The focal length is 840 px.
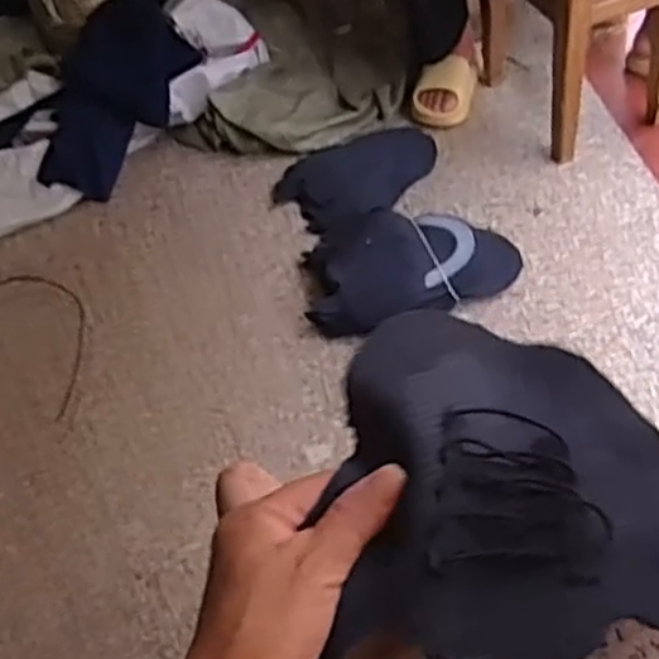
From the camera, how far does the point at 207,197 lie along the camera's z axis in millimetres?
1529

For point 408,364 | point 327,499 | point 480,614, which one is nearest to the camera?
point 480,614

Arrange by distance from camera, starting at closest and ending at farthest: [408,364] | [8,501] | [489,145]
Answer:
[408,364]
[8,501]
[489,145]

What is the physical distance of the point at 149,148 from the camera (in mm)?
1637

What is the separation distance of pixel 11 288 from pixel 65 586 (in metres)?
0.580

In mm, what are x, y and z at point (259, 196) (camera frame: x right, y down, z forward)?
(-112, -216, 1501)

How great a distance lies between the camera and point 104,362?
1273mm

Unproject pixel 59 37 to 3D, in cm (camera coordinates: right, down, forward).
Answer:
(-47.5, -51.0, 166.7)

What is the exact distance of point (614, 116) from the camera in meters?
1.506

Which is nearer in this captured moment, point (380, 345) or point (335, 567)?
point (335, 567)

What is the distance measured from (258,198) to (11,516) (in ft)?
2.194

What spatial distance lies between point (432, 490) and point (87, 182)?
131.7 cm

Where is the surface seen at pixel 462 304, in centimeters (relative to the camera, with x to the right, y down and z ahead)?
(19.4, -3.0, 120.6)

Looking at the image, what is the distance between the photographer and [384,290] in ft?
3.948

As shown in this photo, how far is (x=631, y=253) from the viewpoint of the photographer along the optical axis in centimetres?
126.3

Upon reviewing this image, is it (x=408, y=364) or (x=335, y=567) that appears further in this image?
(x=408, y=364)

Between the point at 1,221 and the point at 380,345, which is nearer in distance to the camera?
the point at 380,345

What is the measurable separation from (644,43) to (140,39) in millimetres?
879

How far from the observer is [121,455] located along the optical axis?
3.746 ft

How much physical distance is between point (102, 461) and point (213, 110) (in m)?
0.702

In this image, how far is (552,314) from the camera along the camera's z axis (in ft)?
3.909

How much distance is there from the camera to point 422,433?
1.183 ft

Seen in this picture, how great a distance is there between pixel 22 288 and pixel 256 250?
37.7 cm
